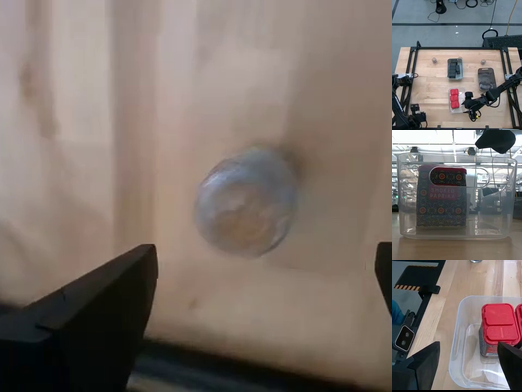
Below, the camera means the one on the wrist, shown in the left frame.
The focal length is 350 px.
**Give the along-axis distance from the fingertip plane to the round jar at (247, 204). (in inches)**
0.9in.

